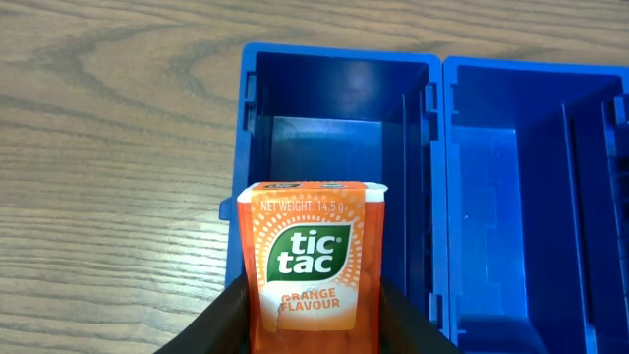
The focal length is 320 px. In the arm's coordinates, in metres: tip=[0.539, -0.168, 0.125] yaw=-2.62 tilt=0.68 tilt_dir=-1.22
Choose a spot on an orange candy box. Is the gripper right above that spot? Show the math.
Orange candy box: pixel (314, 236)
Spot straight below the gripper: (308, 295)
Offset right in the picture ≈ -0.001 m
Offset up in the picture ≈ 0.017 m
Picture right, in the arm's axes = (cos(yaw), sin(yaw)) = (cos(-2.62), sin(-2.62)) = (-0.867, -0.498)
Picture up, in the arm's axes = (-sin(yaw), cos(yaw)) = (0.498, -0.867)
Move = offset right × picture right + offset up × picture up = -0.001 × (-0.867, -0.498) + 0.017 × (0.498, -0.867) = (0.009, -0.014) m
New position = tip + move = (0.539, -0.168) + (0.009, -0.014) = (0.548, -0.182) m
Distance to move = √(0.009² + (-0.014)²) = 0.017 m
Lined up (within 0.02 m)? 0.017 < 0.02, so yes
